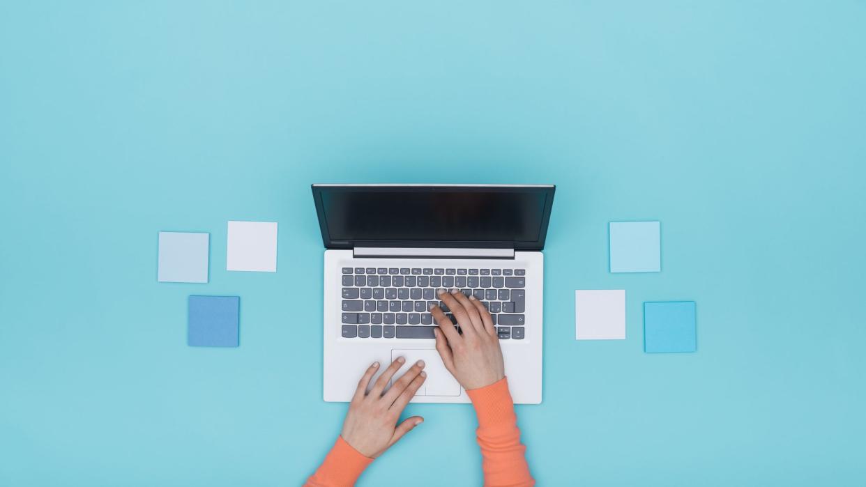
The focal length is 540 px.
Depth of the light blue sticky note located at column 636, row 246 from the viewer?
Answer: 810 mm.
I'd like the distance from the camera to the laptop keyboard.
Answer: 785 mm.
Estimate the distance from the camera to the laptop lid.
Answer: 733 mm.
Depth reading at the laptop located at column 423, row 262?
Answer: 785 mm.
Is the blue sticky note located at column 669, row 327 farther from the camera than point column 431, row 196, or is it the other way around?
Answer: The blue sticky note located at column 669, row 327.
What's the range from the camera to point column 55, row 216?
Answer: 825 mm.
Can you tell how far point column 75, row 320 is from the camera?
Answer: 826 mm.
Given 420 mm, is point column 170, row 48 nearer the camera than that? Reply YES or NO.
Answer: NO.
